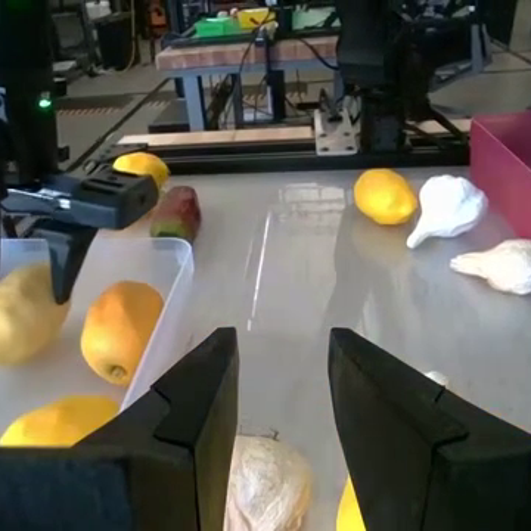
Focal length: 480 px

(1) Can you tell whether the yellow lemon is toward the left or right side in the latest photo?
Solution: Right.
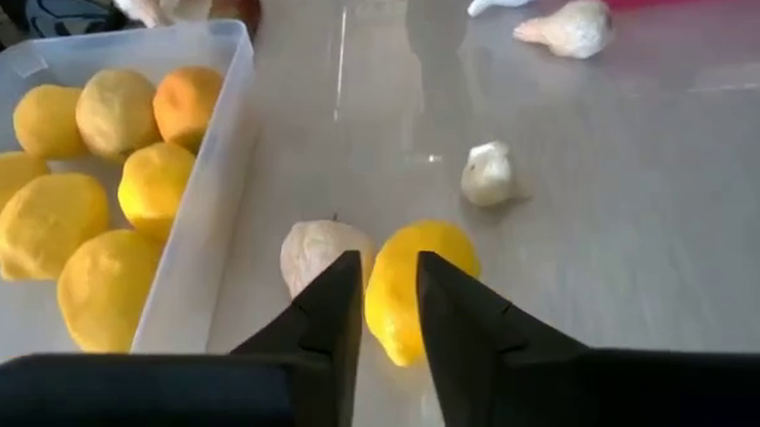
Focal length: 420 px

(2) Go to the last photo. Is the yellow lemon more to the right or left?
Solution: Left.
